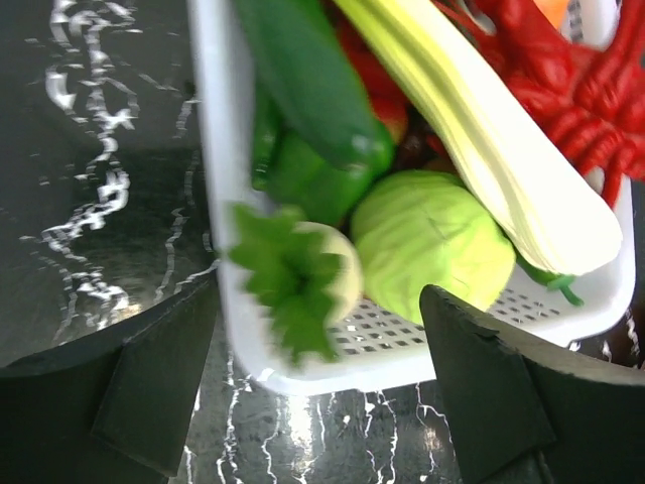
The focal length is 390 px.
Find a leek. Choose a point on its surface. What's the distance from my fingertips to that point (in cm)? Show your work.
Where the fingertips would meet: pixel (318, 296), depth: about 14.9 cm
Leek: pixel (504, 151), depth: about 19.0 cm
Forward = object depth - fingertip depth = 19.0 - 14.9 = 4.1 cm
Right of the fingertips: about 9.0 cm
Down from the fingertips: about -6.5 cm
Total distance = sqrt(forward^2 + right^2 + down^2) = sqrt(4.1^2 + 9.0^2 + (-6.5)^2) = 11.8 cm
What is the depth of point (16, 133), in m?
0.254
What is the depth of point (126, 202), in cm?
27.2
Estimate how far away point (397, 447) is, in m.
0.326
